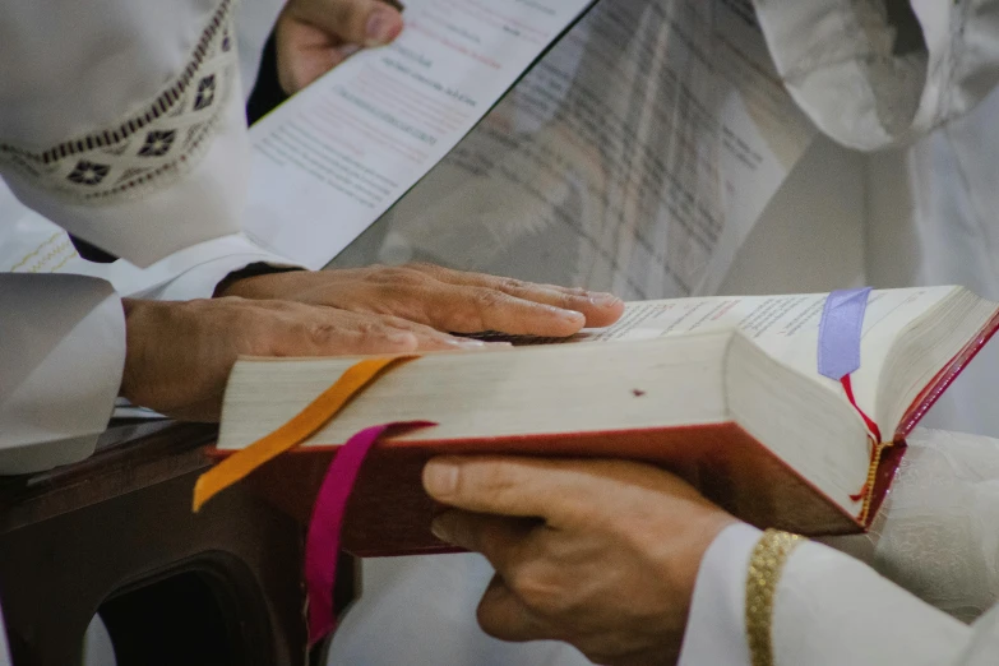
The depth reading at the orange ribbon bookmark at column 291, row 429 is 0.560 m.
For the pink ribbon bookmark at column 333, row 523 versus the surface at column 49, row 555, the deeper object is the surface at column 49, row 555.
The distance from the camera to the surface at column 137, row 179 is 0.630 m.
